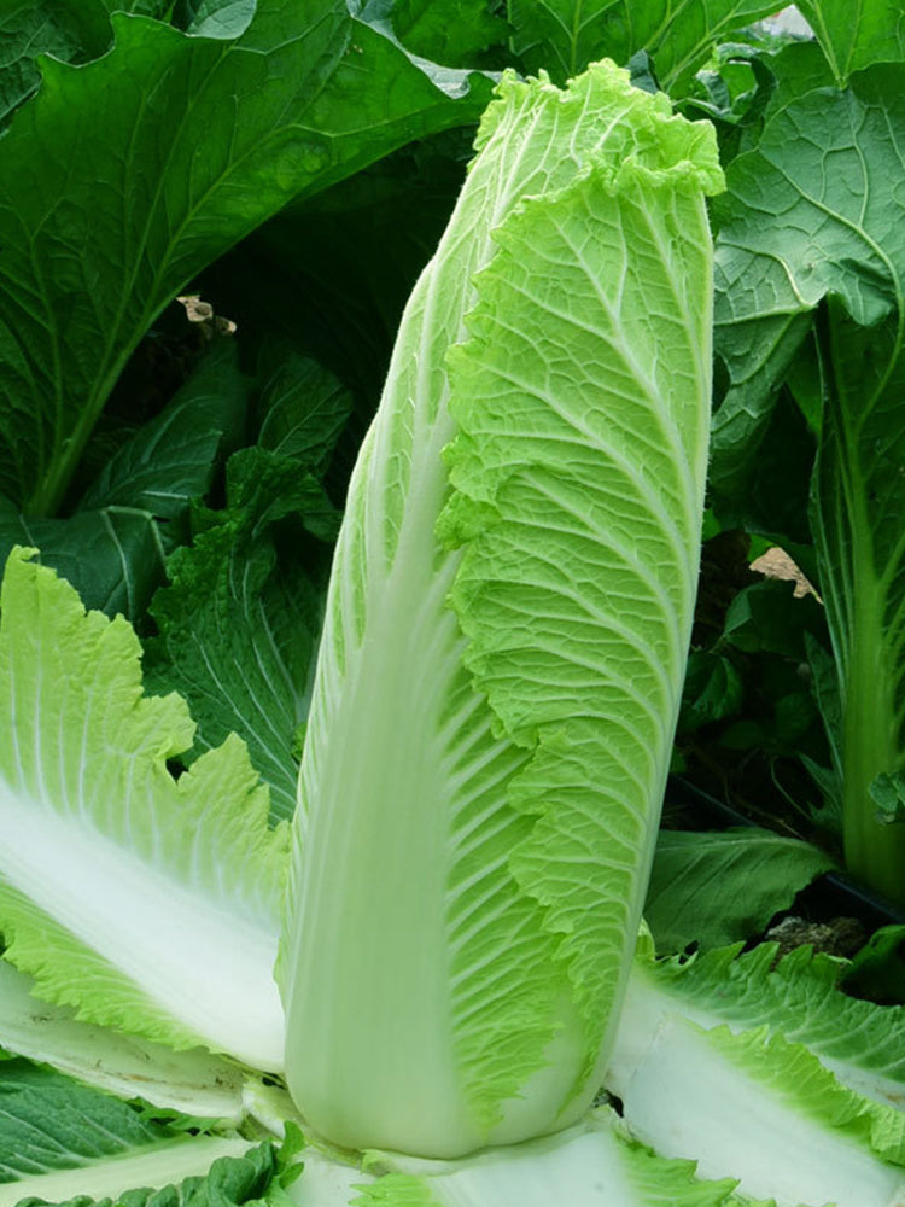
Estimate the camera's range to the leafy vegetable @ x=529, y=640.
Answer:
Roughly 0.639 m
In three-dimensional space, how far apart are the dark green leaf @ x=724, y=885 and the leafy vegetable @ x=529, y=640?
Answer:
Roughly 0.275 m
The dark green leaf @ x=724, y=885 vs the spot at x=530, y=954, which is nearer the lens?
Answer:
The spot at x=530, y=954
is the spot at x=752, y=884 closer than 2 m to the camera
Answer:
Yes
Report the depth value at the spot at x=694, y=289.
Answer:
Roughly 0.663 m
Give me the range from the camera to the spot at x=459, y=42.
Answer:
Roughly 0.964 m
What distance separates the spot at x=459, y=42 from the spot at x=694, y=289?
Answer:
Roughly 0.347 m
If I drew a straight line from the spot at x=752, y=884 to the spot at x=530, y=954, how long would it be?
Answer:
Roughly 0.233 m
